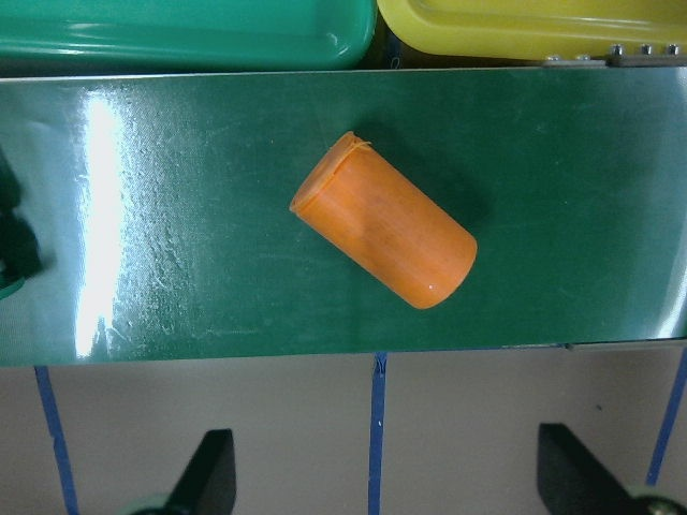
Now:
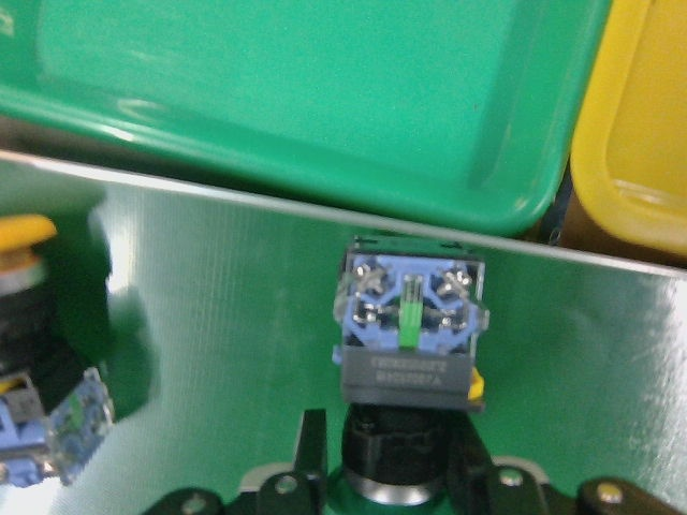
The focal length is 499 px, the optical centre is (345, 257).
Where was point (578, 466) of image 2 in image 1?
hidden
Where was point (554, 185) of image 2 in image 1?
[371, 19]
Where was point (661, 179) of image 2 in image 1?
out of view
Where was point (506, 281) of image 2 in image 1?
[321, 100]
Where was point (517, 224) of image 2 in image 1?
[351, 59]
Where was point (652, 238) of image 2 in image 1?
[454, 48]
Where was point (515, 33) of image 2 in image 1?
out of view
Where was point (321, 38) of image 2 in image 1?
out of view
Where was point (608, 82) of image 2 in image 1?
out of view
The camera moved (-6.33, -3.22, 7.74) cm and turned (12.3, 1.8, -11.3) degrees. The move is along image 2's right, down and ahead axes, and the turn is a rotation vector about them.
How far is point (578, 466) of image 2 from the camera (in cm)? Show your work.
Match in image 1: hidden, so can't triangulate
Depth by eye ≈ 18.2 cm
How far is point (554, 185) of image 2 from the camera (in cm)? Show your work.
Match in image 1: (371, 19)
Lens distortion: small
Without the rotation = (371, 19) rotated by (-12.3, -1.8, 11.3) degrees = (387, 147)
Shift in x = 387 - 554 = -167 px
Pixels from centre = 387 - 345 = 42 px
Depth = (focal length · move right - pixels from centre · move ahead) / shift = (499 · (-6.33) - 42 · 7.74) / (-167) = (-3158.67 - 325.08) / (-167) = -3483.75 / (-167) = 20.9 cm
